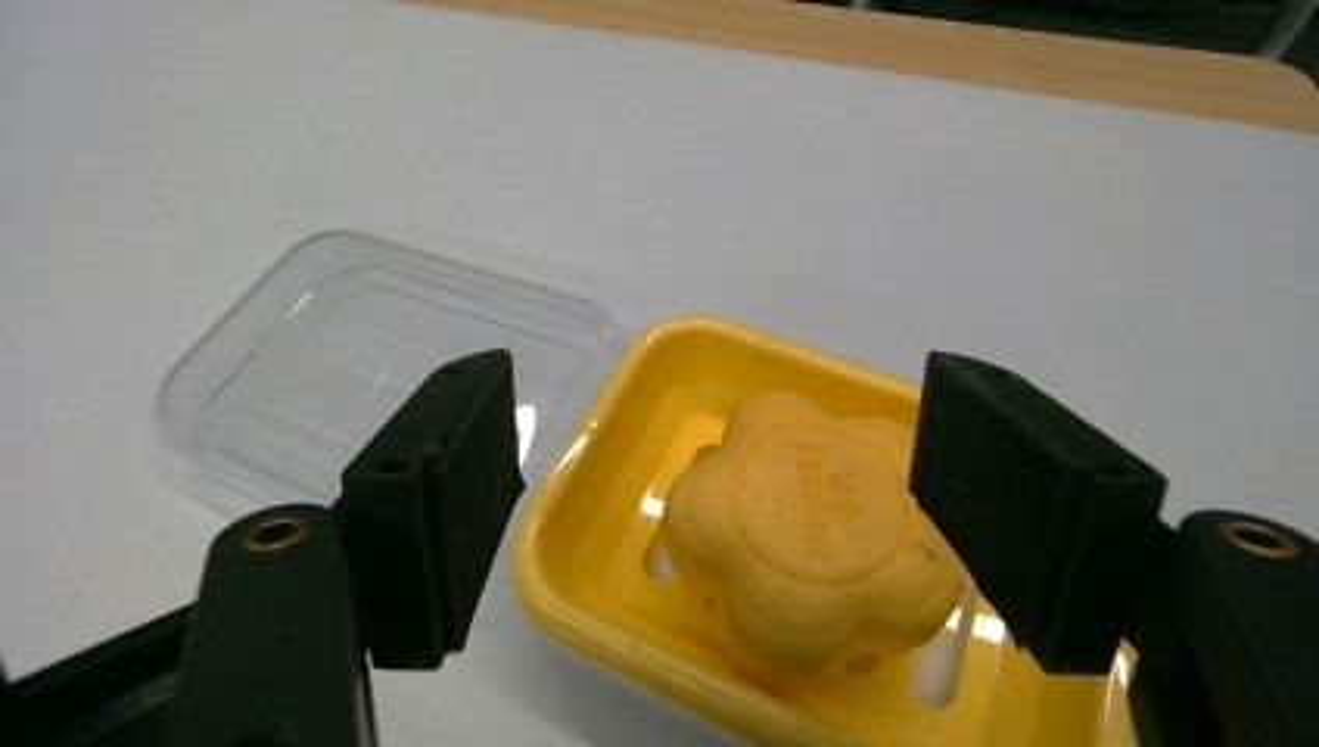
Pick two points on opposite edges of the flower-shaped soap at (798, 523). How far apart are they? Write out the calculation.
Actual size: about 5.8 cm
Endpoints: (753, 399), (846, 653)
Apparent size = sqrt((846 - 753)^2 + (653 - 399)^2) = 270 px
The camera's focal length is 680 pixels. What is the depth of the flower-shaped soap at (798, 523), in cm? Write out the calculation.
Depth = focal length * actual size / apparent size = 680 * 5.8 / 270 = 14.6 cm
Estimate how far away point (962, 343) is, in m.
0.222
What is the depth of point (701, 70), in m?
0.321
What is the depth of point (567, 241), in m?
0.259
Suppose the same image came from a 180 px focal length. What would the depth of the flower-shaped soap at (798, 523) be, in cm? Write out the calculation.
Depth = focal length * actual size / apparent size = 180 * 5.8 / 270 = 3.9 cm
